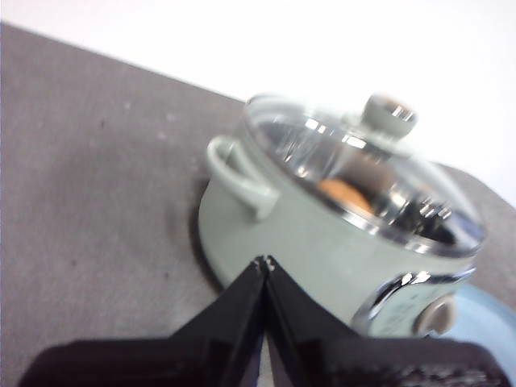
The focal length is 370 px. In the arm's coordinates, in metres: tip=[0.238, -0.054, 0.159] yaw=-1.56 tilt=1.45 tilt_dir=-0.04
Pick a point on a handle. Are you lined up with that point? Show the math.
Handle: at (244, 181)
Where the gripper would land, going straight down: below the picture
Gap right in the picture ~ -0.003 m
Gap up in the picture ~ 0.120 m
Picture right, in the arm's axes = (cos(yaw), sin(yaw)) = (cos(-1.56), sin(-1.56)) = (0.011, -1.000)
Picture up, in the arm's axes = (-sin(yaw), cos(yaw)) = (1.000, 0.011)
Move = gap right * picture right + gap up * picture up = -0.003 * (0.011, -1.000) + 0.120 * (1.000, 0.011) = (0.120, 0.004) m
New position = tip + move = (0.238, -0.054) + (0.120, 0.004) = (0.358, -0.050) m
Length of the move = sqrt(0.120**2 + 0.004**2) = 0.120 m
Lined up (within 0.02 m)? 0.120 >= 0.02, so no
